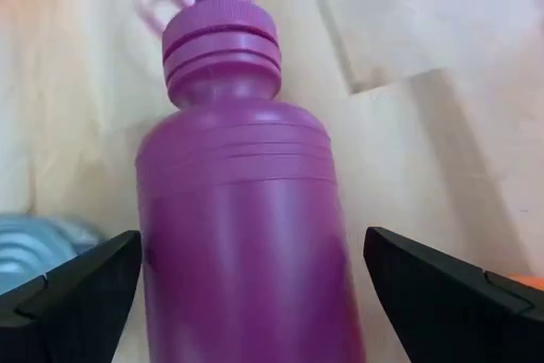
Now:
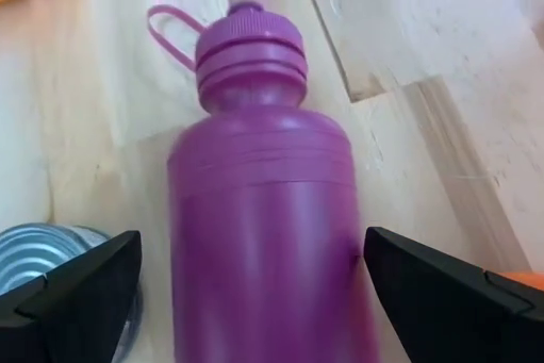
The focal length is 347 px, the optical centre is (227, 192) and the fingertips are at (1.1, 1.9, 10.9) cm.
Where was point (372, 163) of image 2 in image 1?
[371, 158]
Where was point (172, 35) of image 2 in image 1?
[164, 13]
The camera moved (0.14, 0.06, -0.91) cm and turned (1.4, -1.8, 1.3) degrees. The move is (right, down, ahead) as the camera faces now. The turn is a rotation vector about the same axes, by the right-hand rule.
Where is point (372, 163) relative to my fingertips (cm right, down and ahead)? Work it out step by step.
Same point in image 1: (371, 158)
Lens distortion: small
Without the rotation = (371, 158) rotated by (-1.4, 1.8, -1.3) degrees = (383, 163)
Parallax in x = 383 − 372 = 11 px
Pixels from centre = 383 − 227 = 156 px
Depth = (focal length × move right − pixels from centre × move ahead) ÷ parallax = (347 × 0.14 − 156 × (-0.91)) ÷ 11 = (48.58 − (-141.96)) ÷ 11 = 190.54 ÷ 11 = 17.3 cm
Right of the camera = (x − centre x) × depth ÷ focal length = (372 − 227) × 17.3 ÷ 347 = 7.2 cm
Down from the camera = (y − centre y) × depth ÷ focal length = (163 − 192) × 17.3 ÷ 347 = -1.4 cm
Offset = (right, down, depth) − fingertips = (7.2, -1.4, 17.3) − (1.1, 1.9, 10.9) = (6.1, -3.3, 6.4) cm
Would closing now pinch that exact spot? no
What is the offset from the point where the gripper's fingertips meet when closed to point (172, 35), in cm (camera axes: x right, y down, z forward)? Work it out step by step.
Same point in image 1: (164, 13)
Lens distortion: small
Without the rotation = (164, 13) rotated by (-1.4, 1.8, -1.3) degrees = (172, 26)
Parallax in y = 26 − 35 = -9 px, too small to triangulate
Depth by eye ≈ 20.6 cm
Right of the camera = (x − centre x) × depth ÷ focal length = (172 − 227) × 20.6 ÷ 347 = -3.3 cm
Down from the camera = (y − centre y) × depth ÷ focal length = (35 − 192) × 20.6 ÷ 347 = -9.3 cm
Offset = (right, down, depth) − fingertips = (-3.3, -9.3, 20.6) − (1.1, 1.9, 10.9) = (-4.4, -11.2, 9.7) cm
Would closing now pinch that exact spot? no
